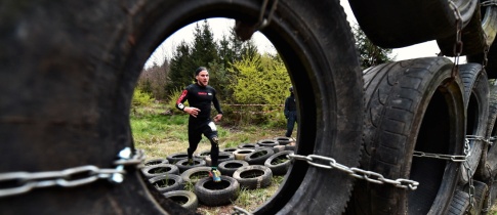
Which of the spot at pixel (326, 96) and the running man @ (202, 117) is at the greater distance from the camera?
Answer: the running man @ (202, 117)
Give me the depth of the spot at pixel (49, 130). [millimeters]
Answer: around 1292 millimeters
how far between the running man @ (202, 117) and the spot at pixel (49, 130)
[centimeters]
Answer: around 367.7 centimeters
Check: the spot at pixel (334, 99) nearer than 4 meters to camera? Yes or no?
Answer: yes
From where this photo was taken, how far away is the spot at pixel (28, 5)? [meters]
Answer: around 1.256 meters
